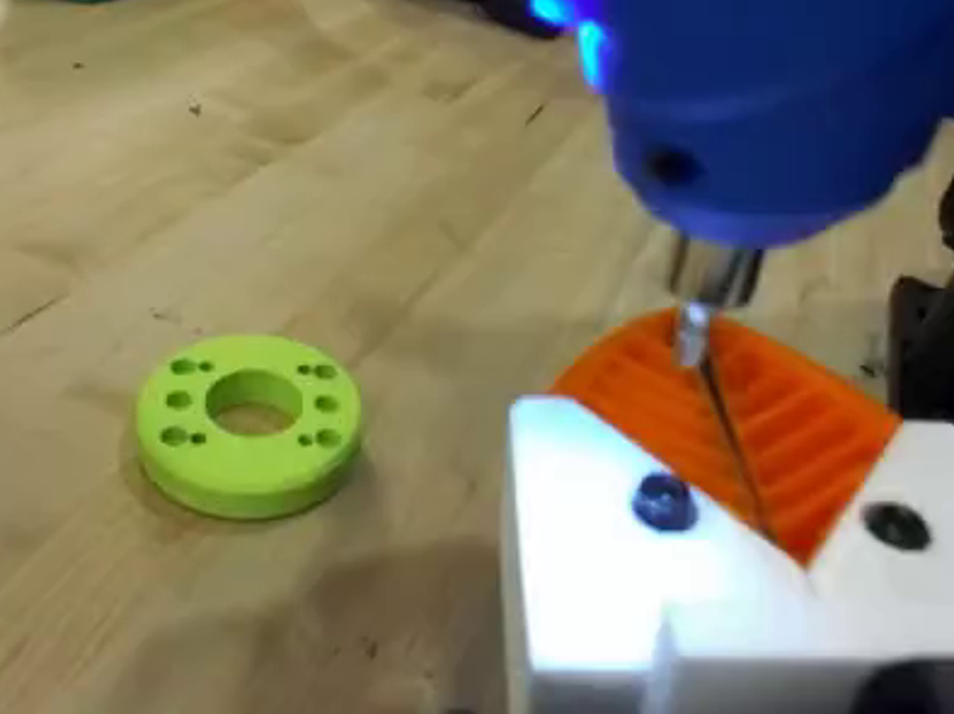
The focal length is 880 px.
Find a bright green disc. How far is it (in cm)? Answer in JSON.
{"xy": [238, 475], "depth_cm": 32.1}
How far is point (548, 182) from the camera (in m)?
0.593
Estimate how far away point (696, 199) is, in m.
0.101
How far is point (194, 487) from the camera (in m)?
0.317
